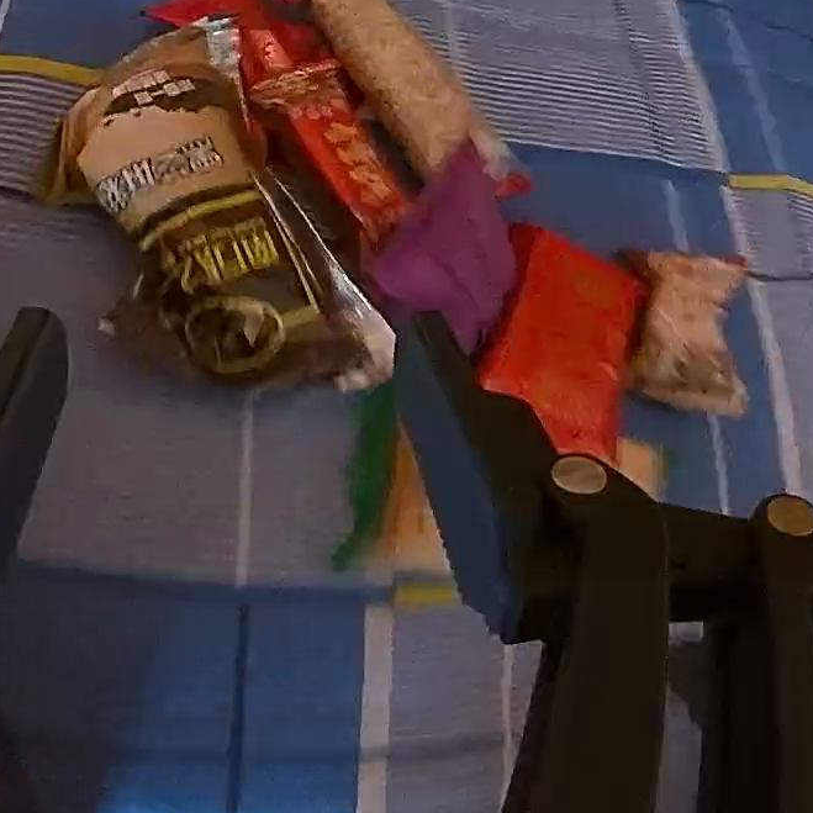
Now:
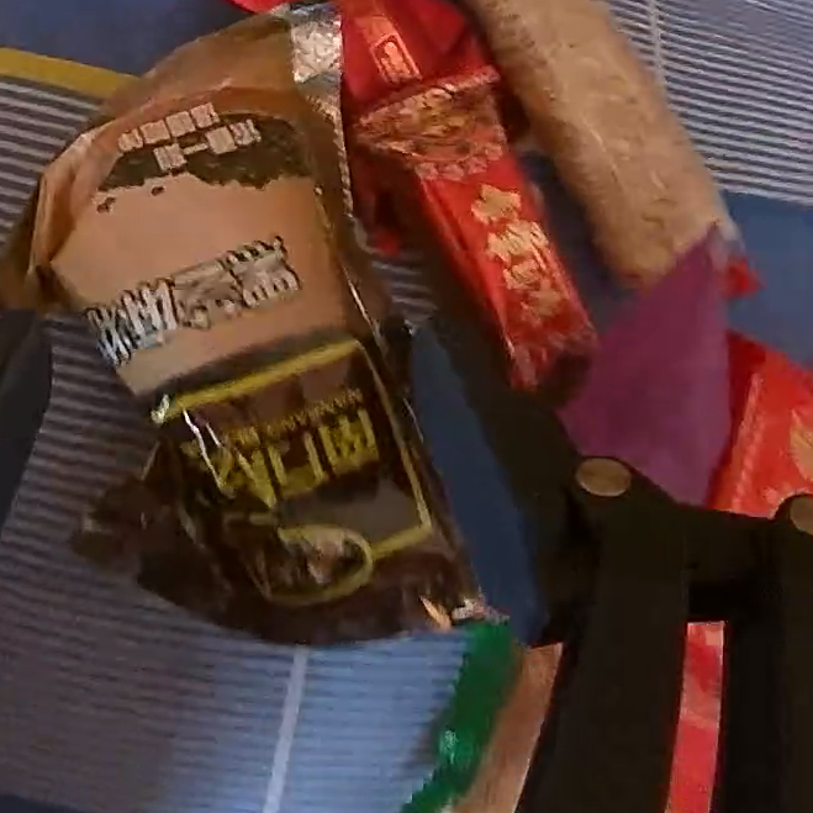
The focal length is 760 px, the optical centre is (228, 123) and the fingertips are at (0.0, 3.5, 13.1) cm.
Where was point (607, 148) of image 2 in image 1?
[411, 101]
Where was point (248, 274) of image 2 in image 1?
[193, 155]
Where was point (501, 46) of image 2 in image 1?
[341, 48]
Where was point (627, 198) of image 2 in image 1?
[426, 128]
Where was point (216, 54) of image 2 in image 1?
[165, 48]
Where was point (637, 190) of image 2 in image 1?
[433, 124]
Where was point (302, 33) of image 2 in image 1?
[215, 37]
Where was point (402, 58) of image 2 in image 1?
[278, 54]
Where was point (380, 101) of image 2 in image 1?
[264, 77]
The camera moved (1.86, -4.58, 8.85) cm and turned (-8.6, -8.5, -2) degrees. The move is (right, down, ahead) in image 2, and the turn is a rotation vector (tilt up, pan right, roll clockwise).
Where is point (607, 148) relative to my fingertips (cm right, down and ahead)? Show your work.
Match in image 1: (411, 101)
Lens distortion: large, but it has little effect on this depth
With the camera's turn undone = (411, 101) rotated by (8.6, 8.5, 2) degrees = (543, -10)
Disparity in y = -10 − 148 = -158 px
Pixels from centre = -10 − 123 = -133 px
Depth = (focal length × move down − pixels from centre × move ahead) ÷ disparity = (760 × (-4.58) − (-133) × 8.85) ÷ (-158) = (-3480.8 − (-1177.05)) ÷ (-158) = -2303.75 ÷ (-158) = 14.6 cm
Right of the camera ≈ 8.0 cm
Down from the camera ≈ 0.5 cm
From the fingertips = (right, down, depth) − fingertips = (8.0, 0.5, 14.6) − (0.0, 3.5, 13.1) = (8.0, -3.0, 1.5) cm
If I closed now, would that point be between the fingertips? no
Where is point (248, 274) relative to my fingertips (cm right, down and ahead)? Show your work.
Match in image 1: (193, 155)
Lens distortion: small
With the camera's turn undone = (193, 155) rotated by (8.6, 8.5, 2) degrees = (307, 41)
Disparity in y = 41 − 274 = -233 px
Pixels from centre = 41 − 123 = -82 px
Depth = (focal length × move down − pixels from centre × move ahead) ÷ disparity = (760 × (-4.58) − (-82) × 8.85) ÷ (-233) = (-3480.8 − (-725.7)) ÷ (-233) = -2755.1 ÷ (-233) = 11.8 cm
Right of the camera = (x − centre x) × depth ÷ focal length = (248 − 228) × 11.8 ÷ 760 = 0.3 cm
Down from the camera = (y − centre y) × depth ÷ focal length = (274 − 123) × 11.8 ÷ 760 = 2.3 cm
From the fingertips = (right, down, depth) − fingertips = (0.3, 2.3, 11.8) − (0.0, 3.5, 13.1) = (0.3, -1.2, -1.3) cm
If I closed now, would that point be between the fingertips? maybe
